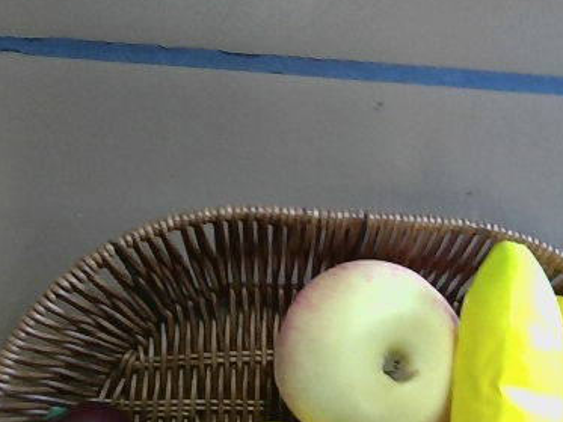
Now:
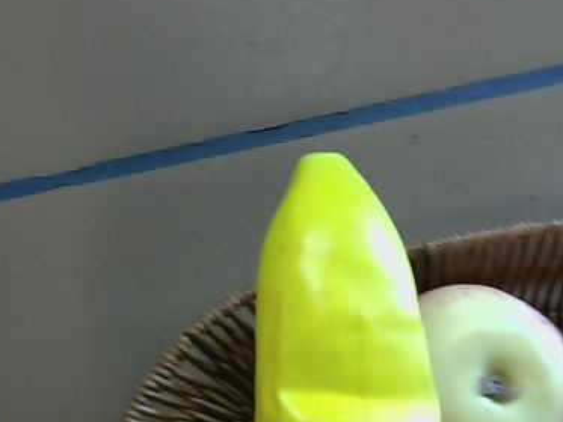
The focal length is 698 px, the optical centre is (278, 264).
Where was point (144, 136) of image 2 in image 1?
[109, 23]
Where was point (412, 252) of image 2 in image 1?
[353, 220]
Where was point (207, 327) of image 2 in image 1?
[135, 242]
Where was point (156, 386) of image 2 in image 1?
[68, 287]
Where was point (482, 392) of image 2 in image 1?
[383, 368]
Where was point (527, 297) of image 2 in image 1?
[439, 284]
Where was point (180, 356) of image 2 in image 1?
[100, 263]
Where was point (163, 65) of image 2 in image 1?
out of view
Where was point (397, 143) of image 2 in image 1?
[361, 106]
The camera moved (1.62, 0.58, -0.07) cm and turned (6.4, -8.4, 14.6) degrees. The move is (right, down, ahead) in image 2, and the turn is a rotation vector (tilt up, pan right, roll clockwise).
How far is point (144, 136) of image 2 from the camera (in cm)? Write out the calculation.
In image 1: (109, 23)
Lens distortion: small
With the camera's turn undone = (109, 23) rotated by (-6.4, 8.4, -14.6) degrees = (174, 147)
Parallax in x = 174 - 144 = 30 px
Pixels from centre = 174 - 278 = -104 px
Depth = (focal length × move right - pixels from centre × move ahead) / parallax = (698 × 1.62 - (-104) × (-0.07)) / 30 = (1130.76 - 7.28) / 30 = 1123.48 / 30 = 37.4 cm
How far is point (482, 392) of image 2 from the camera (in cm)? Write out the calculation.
In image 1: (383, 368)
Lens distortion: small
With the camera's turn undone = (383, 368) rotated by (-6.4, 8.4, -14.6) degrees = (528, 409)
Parallax in x = 528 - 482 = 46 px
Pixels from centre = 528 - 278 = 250 px
Depth = (focal length × move right - pixels from centre × move ahead) / parallax = (698 × 1.62 - 250 × (-0.07)) / 46 = (1130.76 - (-17.5)) / 46 = 1148.26 / 46 = 25.0 cm
